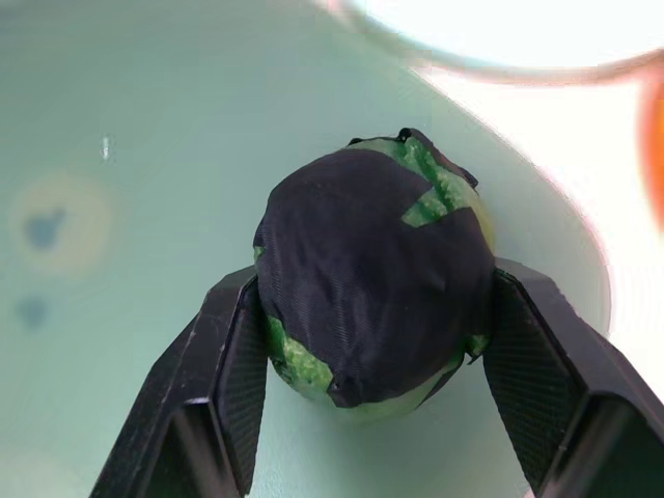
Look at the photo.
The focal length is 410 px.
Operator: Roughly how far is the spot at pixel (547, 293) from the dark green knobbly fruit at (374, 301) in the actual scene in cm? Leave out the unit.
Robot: 3.3
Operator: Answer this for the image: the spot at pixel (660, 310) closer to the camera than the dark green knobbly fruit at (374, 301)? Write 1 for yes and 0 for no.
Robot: 0
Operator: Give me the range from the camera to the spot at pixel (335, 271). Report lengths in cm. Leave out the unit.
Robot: 6.9
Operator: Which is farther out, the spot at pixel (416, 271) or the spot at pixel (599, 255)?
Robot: spot at pixel (599, 255)
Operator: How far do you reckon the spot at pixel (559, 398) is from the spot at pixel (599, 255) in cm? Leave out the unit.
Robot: 10.5
